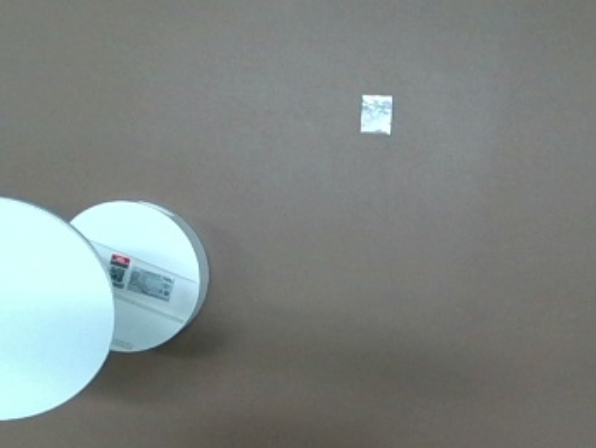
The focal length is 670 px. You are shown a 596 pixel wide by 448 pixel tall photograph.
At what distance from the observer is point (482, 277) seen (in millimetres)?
540

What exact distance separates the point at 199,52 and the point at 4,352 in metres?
0.291

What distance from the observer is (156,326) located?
1.713ft

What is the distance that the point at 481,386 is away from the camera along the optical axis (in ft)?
1.779

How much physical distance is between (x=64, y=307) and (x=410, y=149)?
0.992ft

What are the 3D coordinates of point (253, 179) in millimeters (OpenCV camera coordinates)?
(-35, -35, 545)

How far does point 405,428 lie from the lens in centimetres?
54.6

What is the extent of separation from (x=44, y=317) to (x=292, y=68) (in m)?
0.288

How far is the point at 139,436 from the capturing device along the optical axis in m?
0.555

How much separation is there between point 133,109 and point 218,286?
154mm

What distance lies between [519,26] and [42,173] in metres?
0.393

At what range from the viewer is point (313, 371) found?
548mm

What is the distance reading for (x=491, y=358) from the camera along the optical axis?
54.1 centimetres

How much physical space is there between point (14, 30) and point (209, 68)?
0.154 meters

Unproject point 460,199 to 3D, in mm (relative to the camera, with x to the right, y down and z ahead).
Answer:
(131, -19, 539)

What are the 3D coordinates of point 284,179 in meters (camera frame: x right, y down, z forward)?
(-0.010, -0.035, 0.544)

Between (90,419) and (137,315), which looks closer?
(137,315)

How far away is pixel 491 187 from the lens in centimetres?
53.8

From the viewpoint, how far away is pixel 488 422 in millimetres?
543
